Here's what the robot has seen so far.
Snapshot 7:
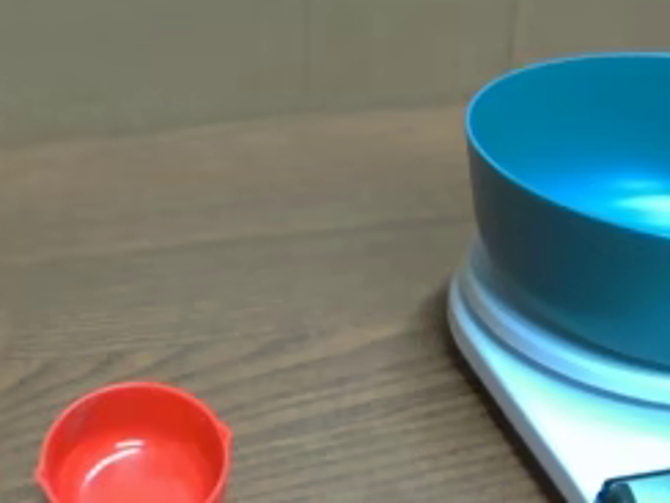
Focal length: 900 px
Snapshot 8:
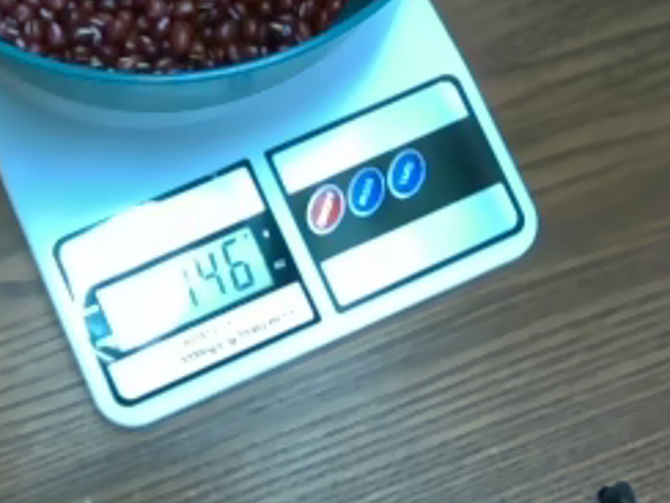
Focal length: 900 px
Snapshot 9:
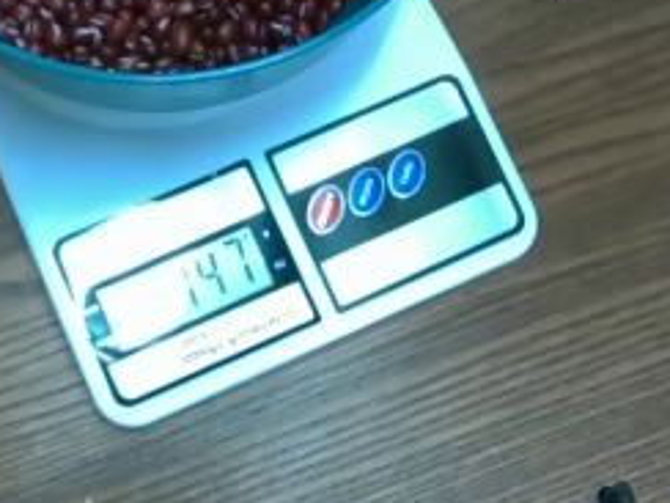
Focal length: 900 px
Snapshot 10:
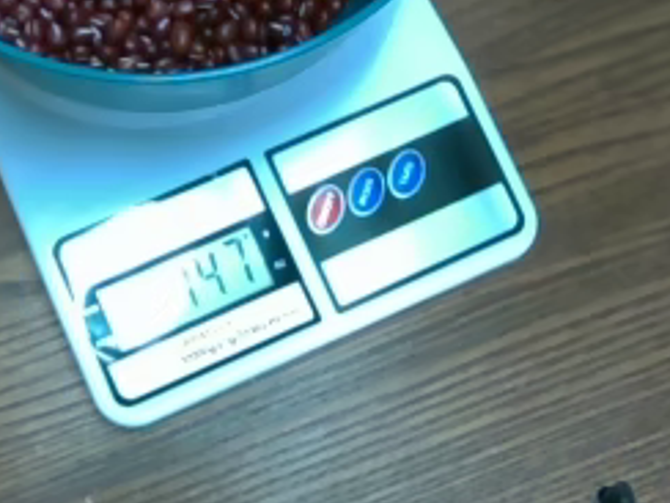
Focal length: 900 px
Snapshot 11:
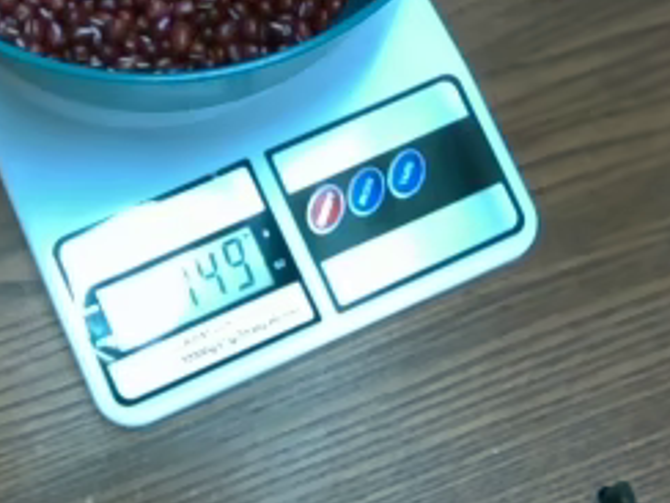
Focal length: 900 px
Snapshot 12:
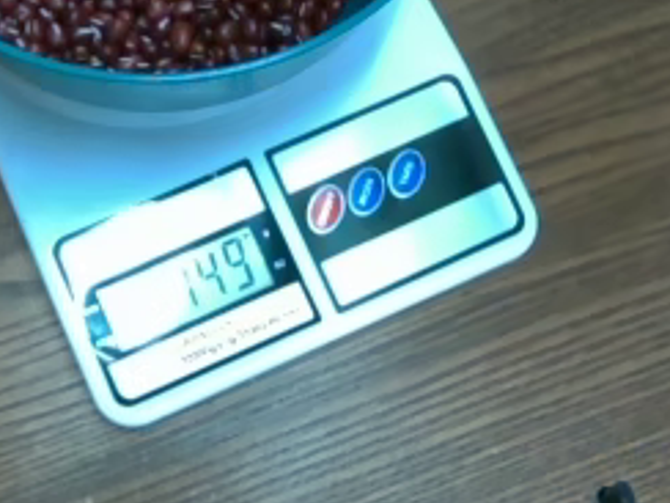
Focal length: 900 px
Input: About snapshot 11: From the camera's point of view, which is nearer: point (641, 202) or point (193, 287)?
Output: point (193, 287)
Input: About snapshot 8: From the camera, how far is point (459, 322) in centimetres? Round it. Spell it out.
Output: thirty-one centimetres
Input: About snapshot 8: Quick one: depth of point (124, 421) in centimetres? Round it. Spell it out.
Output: twenty-seven centimetres
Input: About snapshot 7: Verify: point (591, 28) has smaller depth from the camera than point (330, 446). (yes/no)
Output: no
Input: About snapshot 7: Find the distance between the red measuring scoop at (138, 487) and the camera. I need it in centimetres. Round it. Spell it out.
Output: thirty-one centimetres
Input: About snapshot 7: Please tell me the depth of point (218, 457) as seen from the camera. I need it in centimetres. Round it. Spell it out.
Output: thirty-one centimetres
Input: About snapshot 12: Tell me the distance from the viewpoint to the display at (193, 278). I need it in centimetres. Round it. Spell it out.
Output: twenty-eight centimetres
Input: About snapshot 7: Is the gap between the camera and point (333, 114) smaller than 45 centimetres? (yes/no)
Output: no
